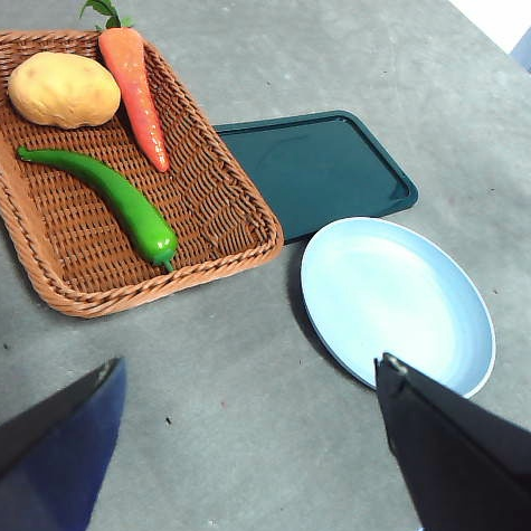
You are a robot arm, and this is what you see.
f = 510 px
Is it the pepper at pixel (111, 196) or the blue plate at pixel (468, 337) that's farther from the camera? blue plate
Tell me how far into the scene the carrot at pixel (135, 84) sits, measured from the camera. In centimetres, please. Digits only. 46.3
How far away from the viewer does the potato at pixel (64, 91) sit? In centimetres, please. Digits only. 42.5
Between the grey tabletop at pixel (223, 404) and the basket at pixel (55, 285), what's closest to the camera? basket
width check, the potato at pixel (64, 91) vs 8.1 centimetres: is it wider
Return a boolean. false
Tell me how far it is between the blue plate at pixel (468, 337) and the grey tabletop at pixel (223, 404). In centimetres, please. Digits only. 25.1
